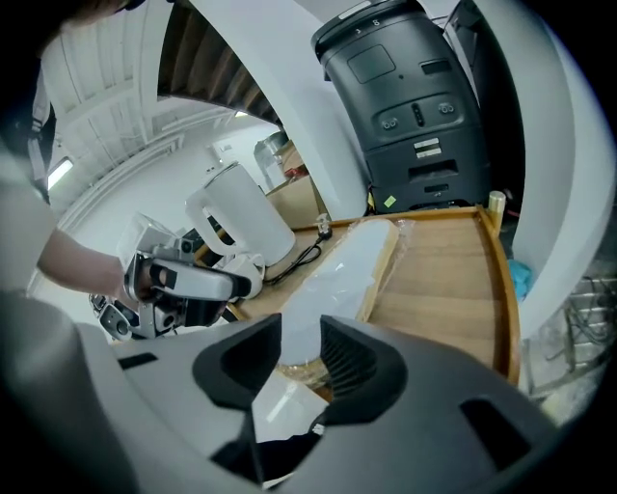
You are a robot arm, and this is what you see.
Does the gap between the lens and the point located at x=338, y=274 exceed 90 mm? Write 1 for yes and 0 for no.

1

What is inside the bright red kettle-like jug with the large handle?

The jug is white rather than red, and its contents cannot be seen.

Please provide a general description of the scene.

A wide-angle view shows an indoor workspace in which dark gripper jaws extend over a wooden surface with a raised edge. A white jug with a handle, a black cable and a long, pale item in clear plastic rest on or near the surface, with a large dark case standing behind them. A person's arm and a second mechanical device are visible on the left.

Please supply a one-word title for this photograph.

Workspace

